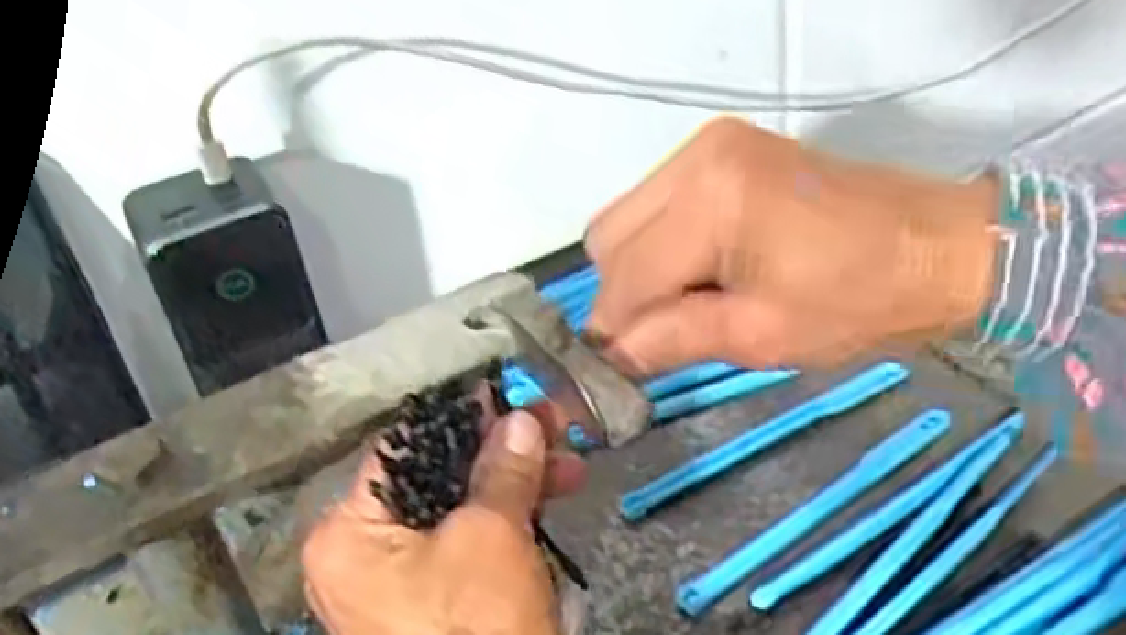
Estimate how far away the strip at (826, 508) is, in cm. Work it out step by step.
Endpoints: (678, 610), (947, 411)
Physical span ≈ 12.9 cm
Apparent span = √((947 - 678)² + (610 - 411)²) = 335 px
Focal length ≈ 1050 px
Distance from the camera = focal length · physical span / apparent span = 1050 · 12.9 / 335 = 40.4 cm
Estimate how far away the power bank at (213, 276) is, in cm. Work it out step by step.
Endpoints: (188, 171), (270, 367)
Physical span ≈ 8.2 cm
Apparent span = √((270 - 188)² + (367 - 171)²) = 212 px
Distance from the camera = focal length · physical span / apparent span = 1050 · 8.2 / 212 = 40.6 cm
